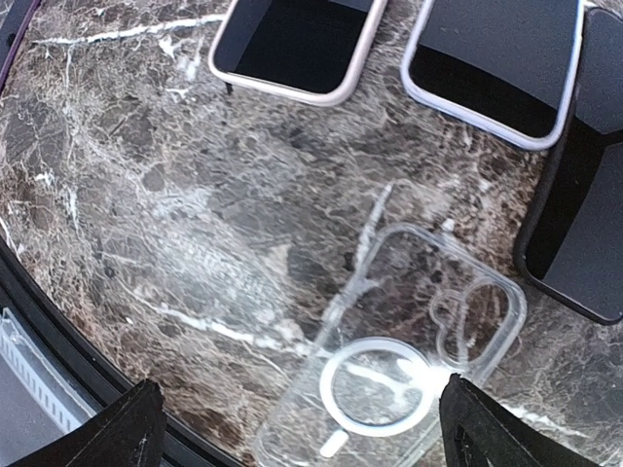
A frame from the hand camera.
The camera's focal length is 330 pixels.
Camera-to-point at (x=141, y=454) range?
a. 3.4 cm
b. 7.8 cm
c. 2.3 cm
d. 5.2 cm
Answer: b
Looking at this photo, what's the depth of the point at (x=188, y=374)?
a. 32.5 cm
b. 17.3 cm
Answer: b
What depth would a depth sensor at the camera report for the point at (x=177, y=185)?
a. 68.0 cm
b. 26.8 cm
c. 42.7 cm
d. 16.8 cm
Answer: d
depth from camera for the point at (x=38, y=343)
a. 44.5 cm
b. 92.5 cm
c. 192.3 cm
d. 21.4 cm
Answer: d
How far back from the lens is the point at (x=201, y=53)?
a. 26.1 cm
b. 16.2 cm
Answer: b
